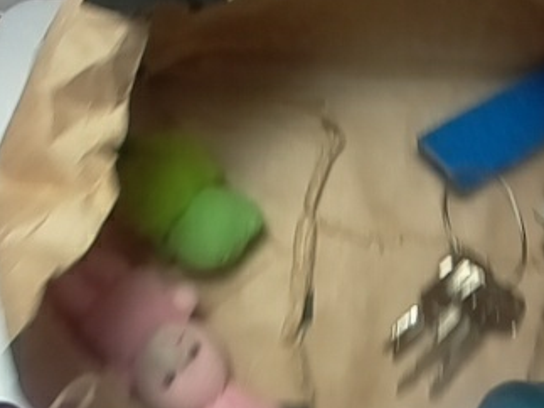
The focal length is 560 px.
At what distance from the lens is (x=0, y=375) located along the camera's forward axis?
0.805 ft

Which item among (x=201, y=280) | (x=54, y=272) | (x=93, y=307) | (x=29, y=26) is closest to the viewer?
(x=54, y=272)

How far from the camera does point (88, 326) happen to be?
0.215 m

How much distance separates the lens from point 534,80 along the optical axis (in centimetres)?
23.6

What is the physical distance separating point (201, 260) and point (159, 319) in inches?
1.12

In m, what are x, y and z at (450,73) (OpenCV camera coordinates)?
(0.081, -0.059, 0.258)

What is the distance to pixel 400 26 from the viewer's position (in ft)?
0.819

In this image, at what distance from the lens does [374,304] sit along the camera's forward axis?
0.794 ft

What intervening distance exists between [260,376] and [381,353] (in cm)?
5.3

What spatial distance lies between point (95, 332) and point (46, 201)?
8.3cm

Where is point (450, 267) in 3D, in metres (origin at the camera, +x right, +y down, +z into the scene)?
(0.077, 0.027, 0.242)

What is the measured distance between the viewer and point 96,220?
0.147m

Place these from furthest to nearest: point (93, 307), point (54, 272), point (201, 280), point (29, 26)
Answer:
point (29, 26), point (201, 280), point (93, 307), point (54, 272)

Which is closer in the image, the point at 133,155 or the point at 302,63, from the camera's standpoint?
the point at 133,155

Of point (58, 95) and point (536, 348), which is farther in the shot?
point (536, 348)

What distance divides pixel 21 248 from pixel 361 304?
0.151 m

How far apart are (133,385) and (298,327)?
7.4cm

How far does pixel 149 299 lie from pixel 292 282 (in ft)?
0.206

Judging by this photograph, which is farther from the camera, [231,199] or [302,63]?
[302,63]

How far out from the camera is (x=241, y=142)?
26.0cm

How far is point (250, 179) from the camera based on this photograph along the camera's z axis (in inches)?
10.05

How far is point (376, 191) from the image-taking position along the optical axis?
254mm

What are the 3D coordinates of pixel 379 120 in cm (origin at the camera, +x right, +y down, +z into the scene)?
(4.9, -3.8, 26.0)
